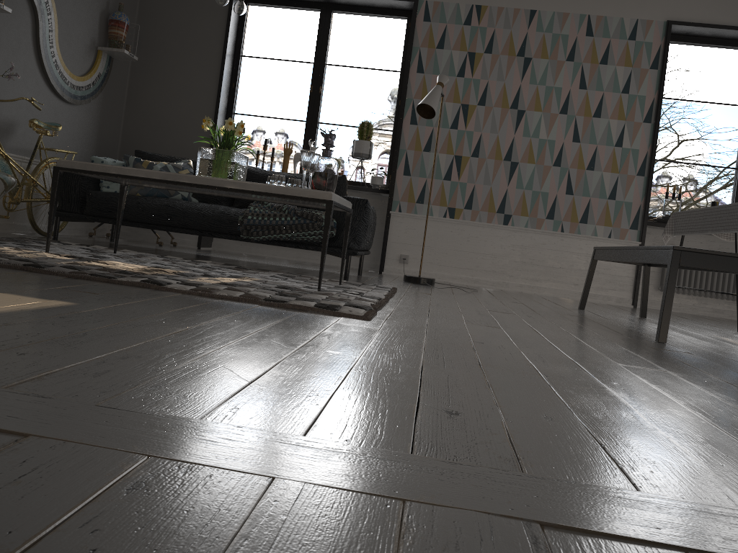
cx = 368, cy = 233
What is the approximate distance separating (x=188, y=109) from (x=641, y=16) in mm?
4357

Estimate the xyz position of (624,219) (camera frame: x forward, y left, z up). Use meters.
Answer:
(5.80, -2.32, 0.12)

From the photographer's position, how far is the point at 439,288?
4805 millimetres

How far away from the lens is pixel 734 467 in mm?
1063

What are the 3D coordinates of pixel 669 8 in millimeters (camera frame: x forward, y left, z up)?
(5805, -2740, 2048)

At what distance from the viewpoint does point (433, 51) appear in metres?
6.02

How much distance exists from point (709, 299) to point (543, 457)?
580 centimetres

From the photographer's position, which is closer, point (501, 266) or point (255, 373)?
point (255, 373)

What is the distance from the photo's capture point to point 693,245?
6004mm

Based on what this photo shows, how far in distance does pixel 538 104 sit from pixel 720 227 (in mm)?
2430

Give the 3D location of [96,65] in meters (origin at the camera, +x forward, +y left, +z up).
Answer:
(5.69, 2.43, 1.50)

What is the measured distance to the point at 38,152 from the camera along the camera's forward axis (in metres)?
5.10

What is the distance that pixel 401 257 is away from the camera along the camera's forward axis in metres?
5.98

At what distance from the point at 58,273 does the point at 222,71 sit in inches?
160

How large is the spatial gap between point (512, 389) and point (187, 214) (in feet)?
11.2

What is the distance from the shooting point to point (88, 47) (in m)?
5.60

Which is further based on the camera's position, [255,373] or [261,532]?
[255,373]

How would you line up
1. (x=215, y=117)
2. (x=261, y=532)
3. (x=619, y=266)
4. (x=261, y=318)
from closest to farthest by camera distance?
(x=261, y=532) → (x=261, y=318) → (x=619, y=266) → (x=215, y=117)

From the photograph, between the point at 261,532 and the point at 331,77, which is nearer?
the point at 261,532

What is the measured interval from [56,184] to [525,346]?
244cm

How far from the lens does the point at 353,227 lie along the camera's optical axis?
439cm

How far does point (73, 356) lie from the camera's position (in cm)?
124

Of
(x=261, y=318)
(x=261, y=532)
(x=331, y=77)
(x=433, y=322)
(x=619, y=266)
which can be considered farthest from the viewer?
(x=331, y=77)
